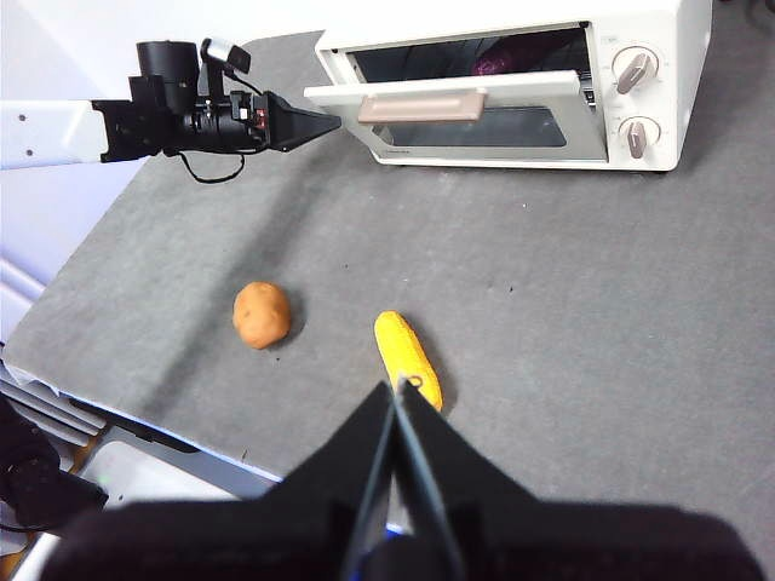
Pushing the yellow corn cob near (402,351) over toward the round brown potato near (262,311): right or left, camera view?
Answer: left
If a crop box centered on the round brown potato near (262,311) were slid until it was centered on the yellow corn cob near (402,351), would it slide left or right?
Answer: right
